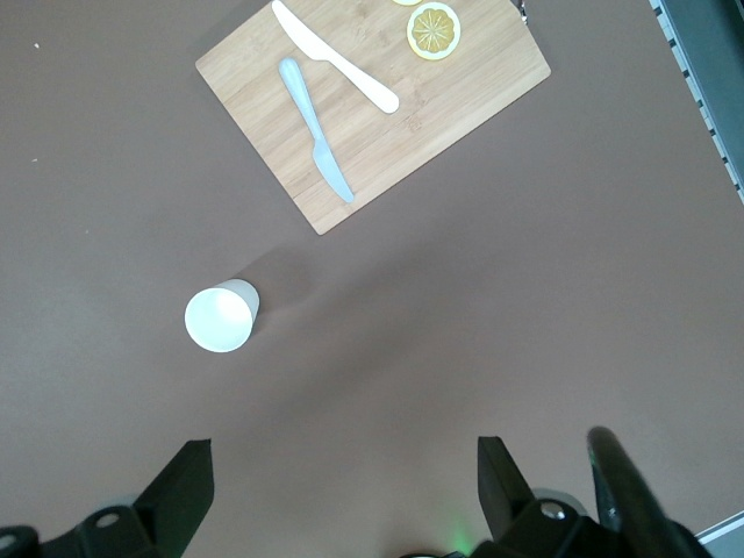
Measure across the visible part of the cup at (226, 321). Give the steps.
Real span ~ 7.4 cm
Edge pixels: (212, 287), (237, 348)
Apparent span = sqrt((237 - 212)**2 + (348 - 287)**2) = 66 px
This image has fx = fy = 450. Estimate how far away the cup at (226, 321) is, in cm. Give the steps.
Depth = focal length * real span / apparent span = 450 * 7.4 / 66 = 50.5 cm
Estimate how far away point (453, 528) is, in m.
0.679
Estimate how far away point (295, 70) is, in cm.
50.0
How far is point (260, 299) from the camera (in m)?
0.584
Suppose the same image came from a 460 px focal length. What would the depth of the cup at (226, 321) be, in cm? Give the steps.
Depth = focal length * real span / apparent span = 460 * 7.4 / 66 = 51.6 cm
